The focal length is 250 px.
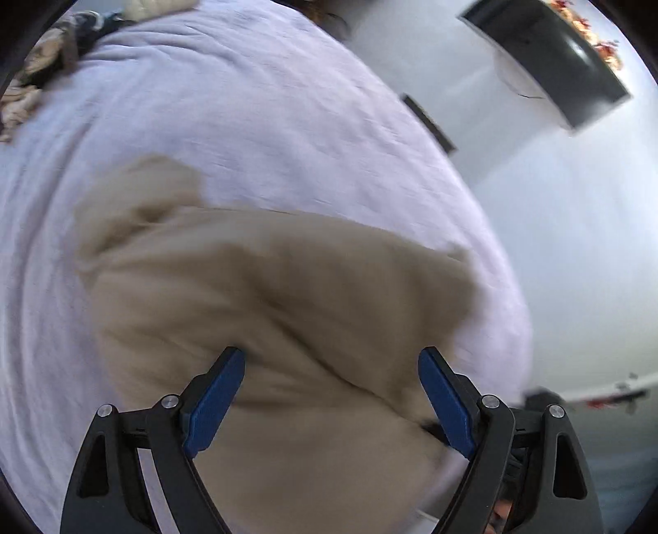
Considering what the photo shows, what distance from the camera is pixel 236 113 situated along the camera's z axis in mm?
375

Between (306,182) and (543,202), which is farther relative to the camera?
(543,202)

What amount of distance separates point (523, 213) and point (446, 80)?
74.7cm

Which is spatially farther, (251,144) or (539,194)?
(539,194)

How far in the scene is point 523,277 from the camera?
106.5cm

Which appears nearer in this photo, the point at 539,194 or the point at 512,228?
the point at 539,194

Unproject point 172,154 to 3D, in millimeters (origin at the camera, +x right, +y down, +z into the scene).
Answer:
(-250, -197, 305)

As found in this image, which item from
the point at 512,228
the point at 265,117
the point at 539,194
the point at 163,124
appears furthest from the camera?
the point at 512,228

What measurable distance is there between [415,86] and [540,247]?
3.391 feet

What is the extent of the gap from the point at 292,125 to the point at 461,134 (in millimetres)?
992

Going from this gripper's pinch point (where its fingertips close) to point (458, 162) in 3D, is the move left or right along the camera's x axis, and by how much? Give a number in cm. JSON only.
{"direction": "right", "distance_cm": 63.4}

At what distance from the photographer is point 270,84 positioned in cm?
42.0

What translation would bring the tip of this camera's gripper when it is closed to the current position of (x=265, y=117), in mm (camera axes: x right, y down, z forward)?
(-122, -339, 263)

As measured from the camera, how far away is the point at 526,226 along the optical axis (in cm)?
94.3

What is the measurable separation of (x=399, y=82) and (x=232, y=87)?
108.3 cm

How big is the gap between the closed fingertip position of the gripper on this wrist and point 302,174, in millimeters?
330

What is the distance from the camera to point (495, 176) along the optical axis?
37.48 inches

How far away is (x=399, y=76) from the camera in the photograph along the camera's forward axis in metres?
1.01

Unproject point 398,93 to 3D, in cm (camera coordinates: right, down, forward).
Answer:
(36.4, -101.4, 107.1)

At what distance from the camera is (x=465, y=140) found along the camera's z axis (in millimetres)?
969

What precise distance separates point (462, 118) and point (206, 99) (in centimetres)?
112.0

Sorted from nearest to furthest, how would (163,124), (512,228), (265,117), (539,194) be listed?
(163,124) < (265,117) < (539,194) < (512,228)

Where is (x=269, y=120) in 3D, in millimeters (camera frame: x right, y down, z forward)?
(-115, -295, 394)

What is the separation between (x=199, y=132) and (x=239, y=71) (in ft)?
0.78

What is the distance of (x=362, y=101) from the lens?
0.47 meters

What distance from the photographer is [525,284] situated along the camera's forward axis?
106.4cm
